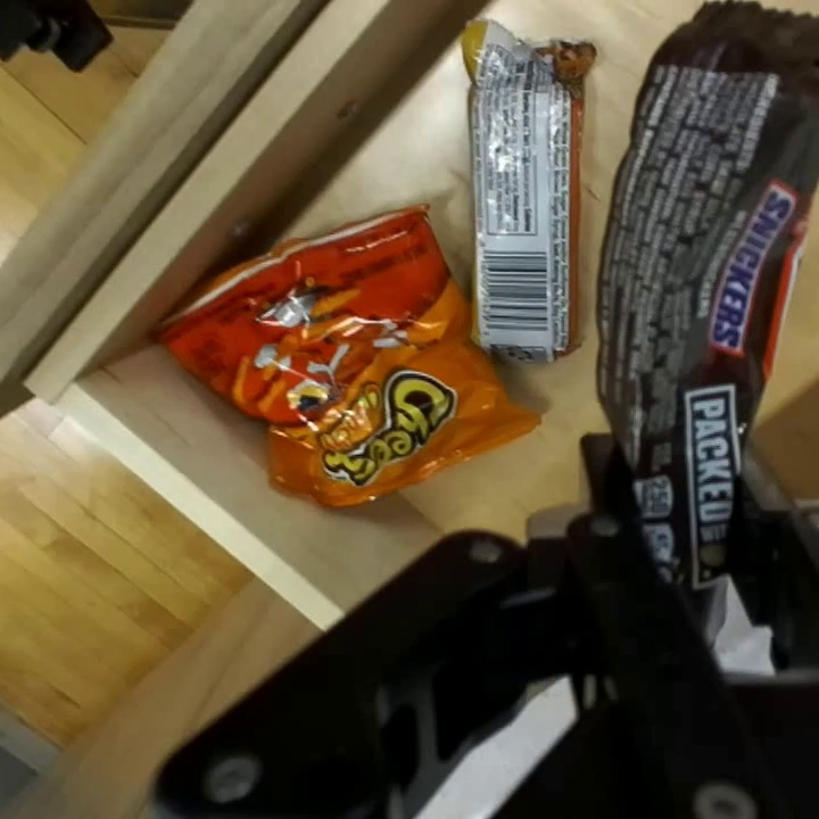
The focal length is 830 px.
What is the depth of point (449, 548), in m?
0.12
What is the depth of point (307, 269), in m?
0.32
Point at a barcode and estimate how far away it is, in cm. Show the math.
Location: (518, 291)
Edges: (515, 251), (515, 329)
Size in the image = 329 - 251 = 78 px
Physical size ≈ 3.0 cm
Distance = focal length · physical size / size in the image = 830 · 3.0 / 78 = 31.9 cm
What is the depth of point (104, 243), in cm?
24.9
